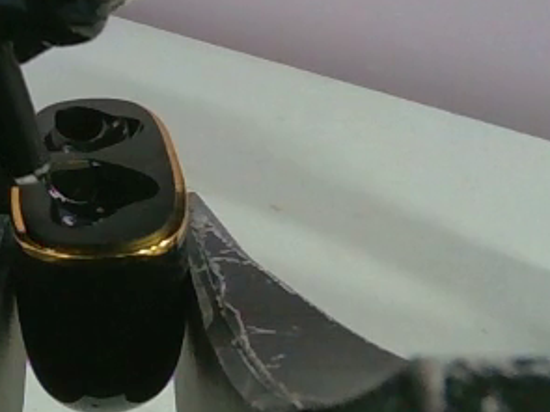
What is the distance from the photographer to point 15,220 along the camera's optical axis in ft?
0.31

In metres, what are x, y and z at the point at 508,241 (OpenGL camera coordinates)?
(0.159, -0.022, -0.612)

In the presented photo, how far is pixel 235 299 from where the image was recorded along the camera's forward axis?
0.09 m

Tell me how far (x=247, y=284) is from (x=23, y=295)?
0.087ft

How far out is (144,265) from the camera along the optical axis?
0.10 metres

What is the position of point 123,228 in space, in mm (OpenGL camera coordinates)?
(-19, -3, -97)

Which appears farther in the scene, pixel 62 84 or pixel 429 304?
pixel 62 84

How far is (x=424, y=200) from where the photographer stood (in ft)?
2.10

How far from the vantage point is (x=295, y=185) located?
628mm

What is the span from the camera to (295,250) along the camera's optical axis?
0.56m

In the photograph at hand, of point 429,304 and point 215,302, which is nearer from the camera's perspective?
point 215,302

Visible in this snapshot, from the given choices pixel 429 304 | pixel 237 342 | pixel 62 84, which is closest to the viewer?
pixel 237 342

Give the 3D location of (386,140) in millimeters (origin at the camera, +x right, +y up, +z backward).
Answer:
(91, 57, -707)

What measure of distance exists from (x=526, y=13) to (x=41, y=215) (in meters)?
0.72

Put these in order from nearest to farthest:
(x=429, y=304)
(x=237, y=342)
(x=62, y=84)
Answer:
(x=237, y=342), (x=429, y=304), (x=62, y=84)

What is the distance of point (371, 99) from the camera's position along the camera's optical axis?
0.77m

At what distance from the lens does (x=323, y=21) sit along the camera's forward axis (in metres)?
0.82

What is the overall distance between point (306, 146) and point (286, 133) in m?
0.03

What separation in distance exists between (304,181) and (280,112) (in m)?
0.11

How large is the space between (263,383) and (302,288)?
50.4cm

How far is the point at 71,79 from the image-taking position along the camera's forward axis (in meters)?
0.73

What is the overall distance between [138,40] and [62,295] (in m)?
0.75
